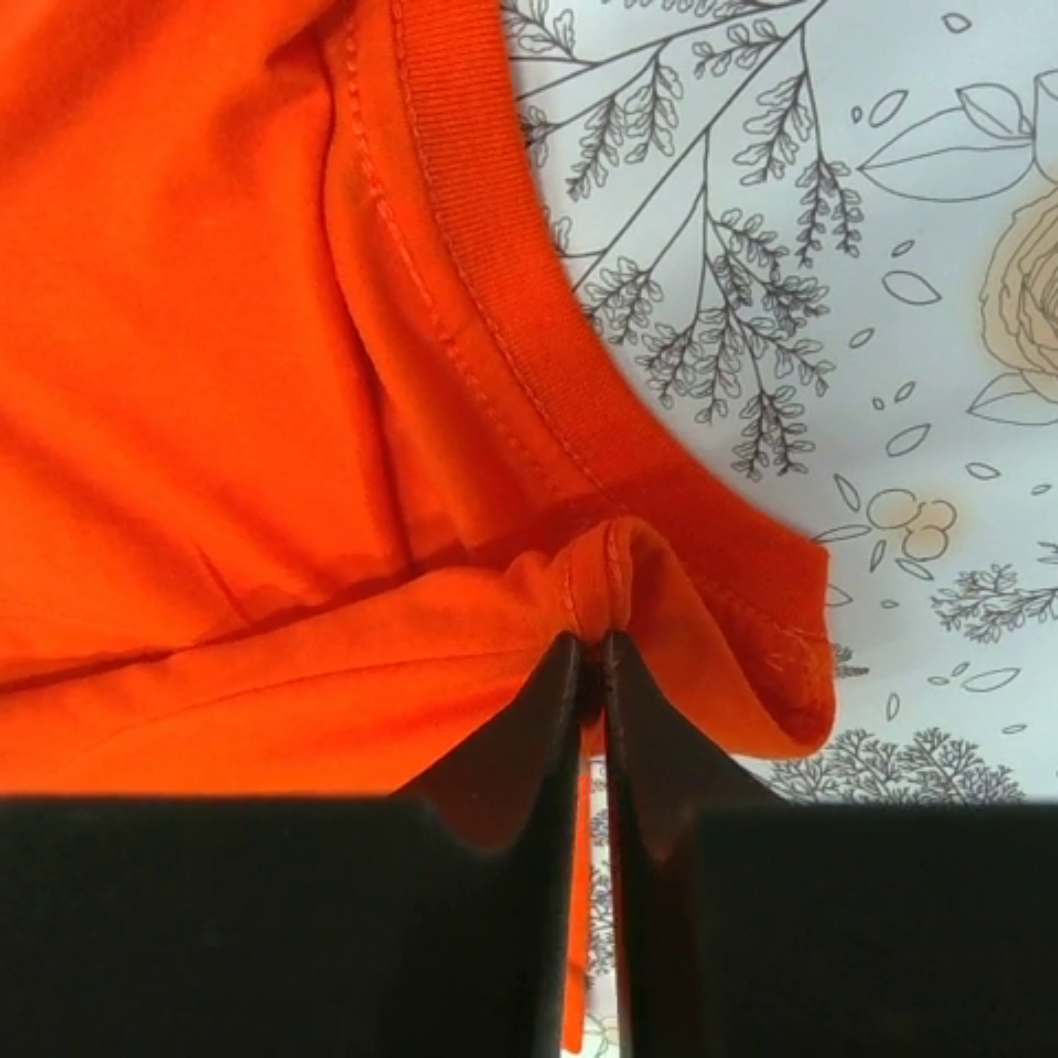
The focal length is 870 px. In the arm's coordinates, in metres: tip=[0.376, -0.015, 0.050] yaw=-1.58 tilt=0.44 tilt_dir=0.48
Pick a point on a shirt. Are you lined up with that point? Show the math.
Shirt: at (139, 375)
Going straight down, the gripper lands at: (601, 627)
Gap right in the picture ≈ -0.104 m
Gap up in the picture ≈ 0.033 m
Picture right, in the arm's axes = (cos(yaw), sin(yaw)) = (cos(-1.58), sin(-1.58)) = (-0.009, -1.000)
Picture up, in the arm's axes = (-sin(yaw), cos(yaw)) = (1.000, -0.009)
Move = gap right × picture right + gap up × picture up = -0.104 × (-0.009, -1.000) + 0.033 × (1.000, -0.009) = (0.034, 0.104) m
Goal = tip + move = (0.376, -0.015) + (0.034, 0.104) = (0.410, 0.089) m
Distance to move = √(0.034² + 0.104²) = 0.109 m
Lined up (within 0.02 m)? 0.109 ≥ 0.02, so no
